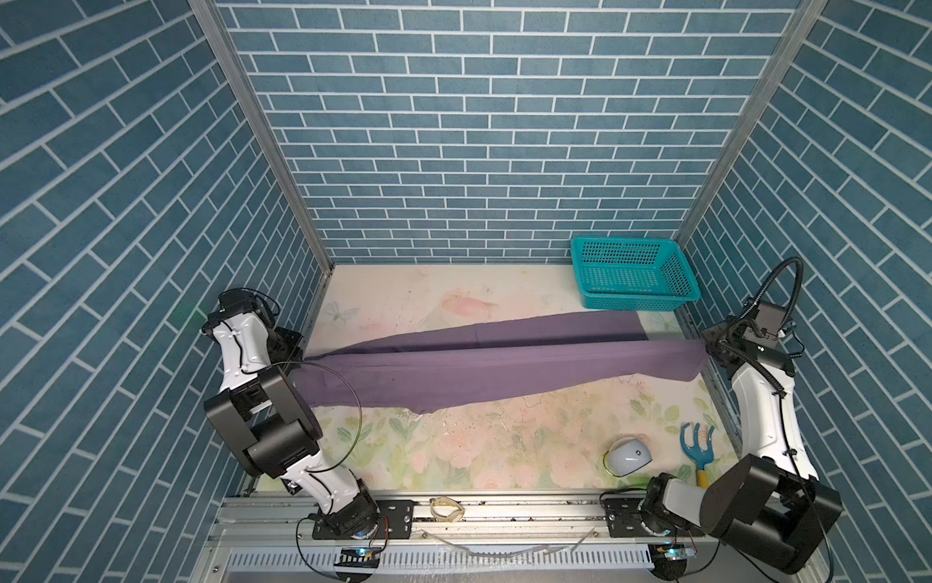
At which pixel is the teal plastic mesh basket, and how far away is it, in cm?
(609, 273), 122.5 cm
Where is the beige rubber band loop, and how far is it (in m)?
(455, 512), 0.752 m
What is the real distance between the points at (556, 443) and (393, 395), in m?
0.42
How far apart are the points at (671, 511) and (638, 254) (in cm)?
80.1
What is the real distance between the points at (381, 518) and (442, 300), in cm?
59.9
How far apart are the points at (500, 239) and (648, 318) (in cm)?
52.7
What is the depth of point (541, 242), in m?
1.20
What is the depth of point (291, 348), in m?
0.77
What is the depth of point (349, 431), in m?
0.87
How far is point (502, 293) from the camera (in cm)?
117.0
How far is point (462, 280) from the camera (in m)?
1.22
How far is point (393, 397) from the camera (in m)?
0.90
